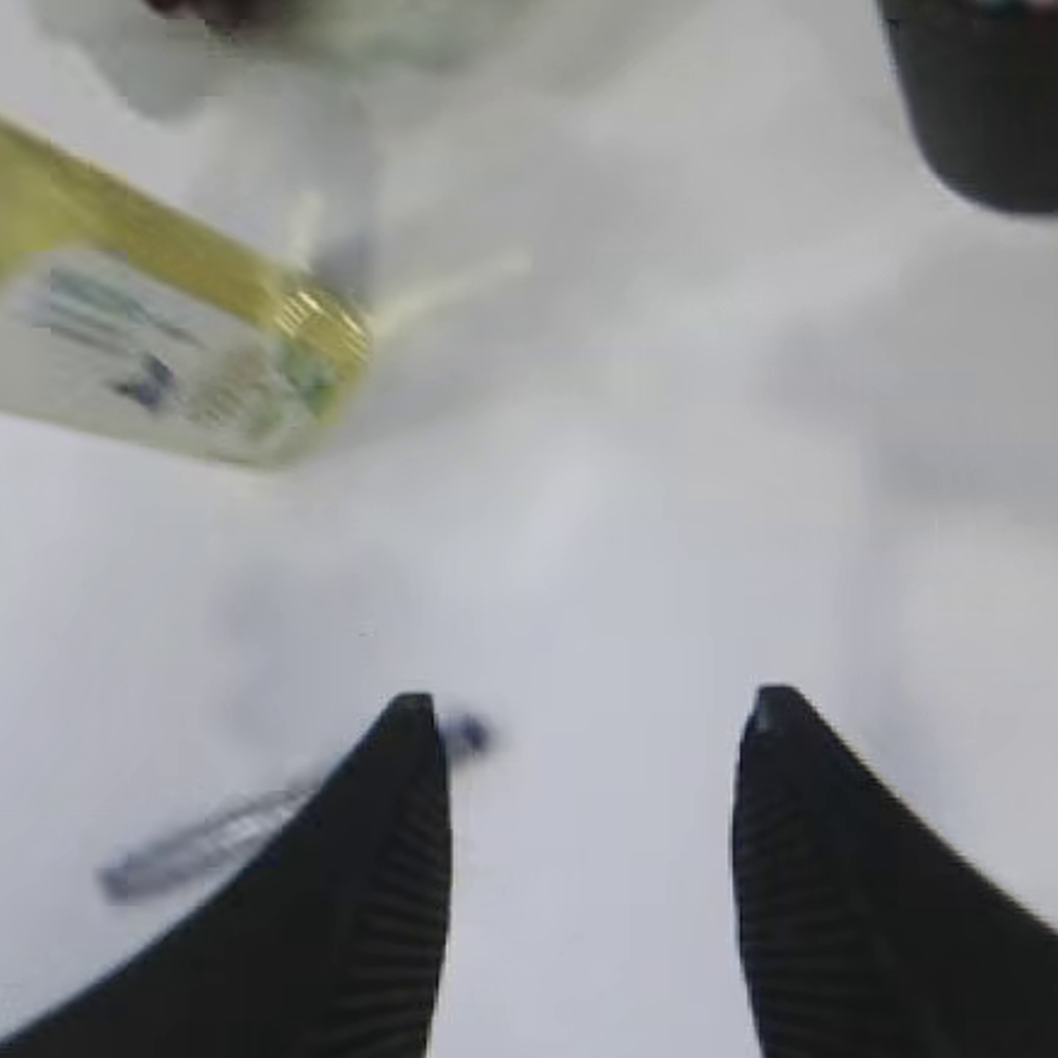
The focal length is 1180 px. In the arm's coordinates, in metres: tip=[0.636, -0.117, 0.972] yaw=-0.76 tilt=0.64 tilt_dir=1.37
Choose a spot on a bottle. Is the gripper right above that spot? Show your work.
Bottle: pixel (85, 304)
Going straight down, the gripper lands at: (847, 647)
Error right in the picture: about -0.157 m
Error up in the picture: about 0.081 m
Picture right, in the arm's axes = (cos(yaw), sin(yaw)) = (cos(-0.76), sin(-0.76)) = (0.725, -0.689)
Picture up, in the arm's axes = (-sin(yaw), cos(yaw)) = (0.689, 0.725)
Move = error right * picture right + error up * picture up = -0.157 * (0.725, -0.689) + 0.081 * (0.689, 0.725) = (-0.058, 0.167) m
New position = tip + move = (0.636, -0.117) + (-0.058, 0.167) = (0.578, 0.050) m
Length of the move = sqrt((-0.058)^2 + 0.167^2) = 0.177 m
Lined up (within 0.02 m)? 0.177 >= 0.02, so no
